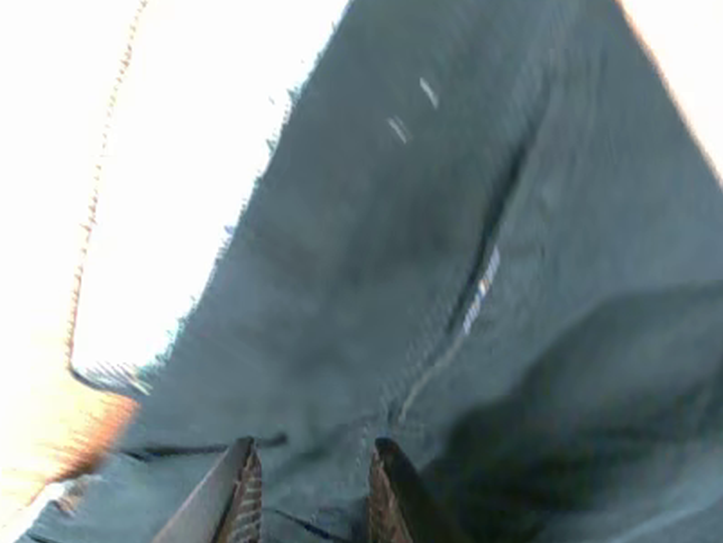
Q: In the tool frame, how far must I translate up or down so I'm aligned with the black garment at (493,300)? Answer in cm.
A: 2.4 centimetres down
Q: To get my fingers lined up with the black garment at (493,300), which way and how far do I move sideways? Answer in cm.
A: 5.7 centimetres to the right
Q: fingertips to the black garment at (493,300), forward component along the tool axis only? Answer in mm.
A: around 96 millimetres
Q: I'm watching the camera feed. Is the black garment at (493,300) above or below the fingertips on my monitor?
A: above
